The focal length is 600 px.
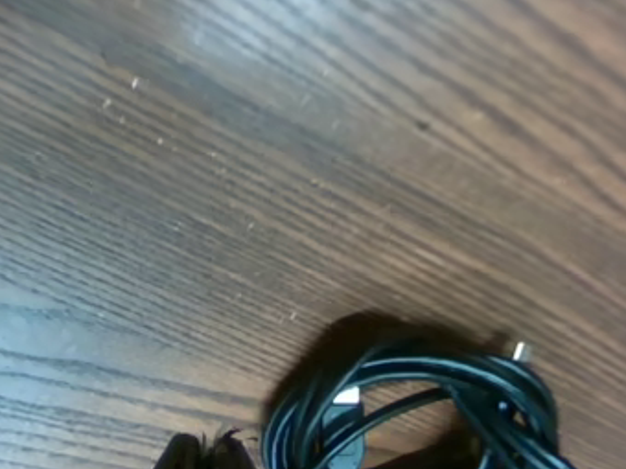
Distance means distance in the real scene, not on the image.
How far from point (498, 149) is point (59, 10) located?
149 mm

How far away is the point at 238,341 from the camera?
0.217 metres

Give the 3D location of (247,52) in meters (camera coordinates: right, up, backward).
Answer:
(-0.020, 0.056, -0.184)

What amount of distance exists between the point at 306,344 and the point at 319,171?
0.066 meters

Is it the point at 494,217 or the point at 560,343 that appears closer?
the point at 494,217

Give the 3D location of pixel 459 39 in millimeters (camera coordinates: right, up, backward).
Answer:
(45, 61, -200)

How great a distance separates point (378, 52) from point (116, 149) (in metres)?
0.088

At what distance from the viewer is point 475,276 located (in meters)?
0.233

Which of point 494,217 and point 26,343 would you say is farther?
point 494,217

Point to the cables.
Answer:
(433, 468)

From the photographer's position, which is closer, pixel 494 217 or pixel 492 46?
pixel 492 46

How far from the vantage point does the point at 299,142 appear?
0.198 meters

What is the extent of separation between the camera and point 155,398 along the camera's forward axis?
0.217 metres

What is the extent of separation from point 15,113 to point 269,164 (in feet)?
0.266

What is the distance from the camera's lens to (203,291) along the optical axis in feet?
0.679

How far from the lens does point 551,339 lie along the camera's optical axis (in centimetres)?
25.3

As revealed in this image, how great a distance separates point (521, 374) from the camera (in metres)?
0.217

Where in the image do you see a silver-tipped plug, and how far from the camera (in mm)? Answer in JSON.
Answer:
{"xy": [345, 405], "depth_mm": 224}

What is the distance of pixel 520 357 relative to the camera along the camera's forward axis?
0.824 feet
